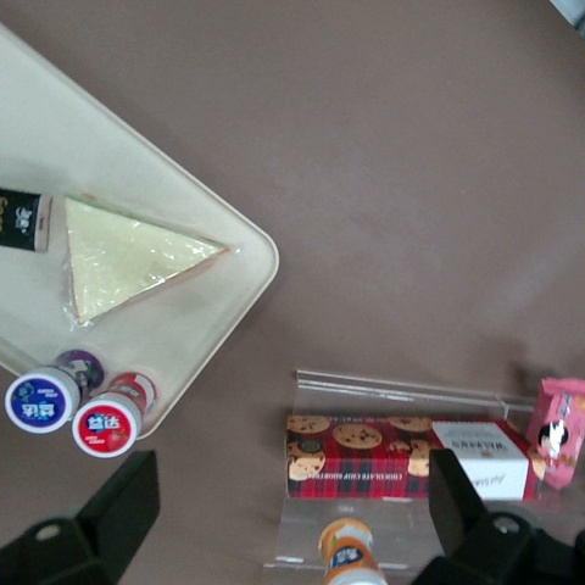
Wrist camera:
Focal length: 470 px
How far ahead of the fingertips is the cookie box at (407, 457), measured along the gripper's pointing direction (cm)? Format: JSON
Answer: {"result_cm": 24.9}
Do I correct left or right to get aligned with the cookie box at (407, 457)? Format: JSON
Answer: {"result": "right"}
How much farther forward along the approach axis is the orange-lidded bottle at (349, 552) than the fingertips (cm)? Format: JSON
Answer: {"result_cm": 22.0}
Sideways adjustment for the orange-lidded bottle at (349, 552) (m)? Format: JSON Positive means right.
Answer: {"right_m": 0.027}
